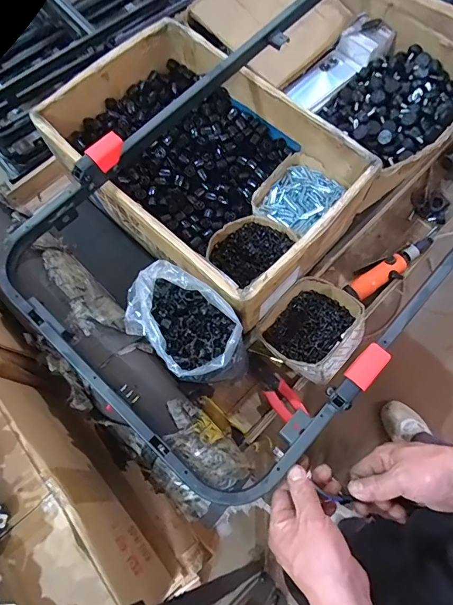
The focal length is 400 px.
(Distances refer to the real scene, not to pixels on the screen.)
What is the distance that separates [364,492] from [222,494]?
166mm

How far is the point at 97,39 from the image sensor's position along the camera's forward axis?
137.1 cm

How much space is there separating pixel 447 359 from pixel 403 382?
6.29 inches

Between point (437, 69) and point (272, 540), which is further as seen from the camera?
point (437, 69)

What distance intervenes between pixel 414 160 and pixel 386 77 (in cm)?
26.3

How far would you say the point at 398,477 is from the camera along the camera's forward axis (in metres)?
0.45

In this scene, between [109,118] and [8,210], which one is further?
[109,118]

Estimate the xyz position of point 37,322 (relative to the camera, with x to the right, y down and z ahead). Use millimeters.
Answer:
(-250, 26, 533)

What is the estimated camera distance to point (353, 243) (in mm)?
846

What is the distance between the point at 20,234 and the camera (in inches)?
22.59

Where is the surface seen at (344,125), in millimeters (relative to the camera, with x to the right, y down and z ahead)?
(231, -345, 786)

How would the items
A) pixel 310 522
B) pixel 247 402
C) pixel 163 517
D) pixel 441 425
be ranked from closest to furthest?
pixel 310 522 < pixel 163 517 < pixel 247 402 < pixel 441 425

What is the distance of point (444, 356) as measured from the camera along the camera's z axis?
133.7 centimetres

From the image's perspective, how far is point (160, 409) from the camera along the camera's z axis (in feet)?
1.74

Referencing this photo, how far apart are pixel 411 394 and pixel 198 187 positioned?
1.01 meters

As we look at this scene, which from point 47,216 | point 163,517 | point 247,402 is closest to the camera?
point 47,216

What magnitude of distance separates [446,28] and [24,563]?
1.12m

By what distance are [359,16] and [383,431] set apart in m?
1.18

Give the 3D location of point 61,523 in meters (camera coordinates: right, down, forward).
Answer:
(-0.176, 0.235, 0.429)

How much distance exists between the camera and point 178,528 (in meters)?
0.64

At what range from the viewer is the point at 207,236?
766 mm

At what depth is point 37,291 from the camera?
0.58m
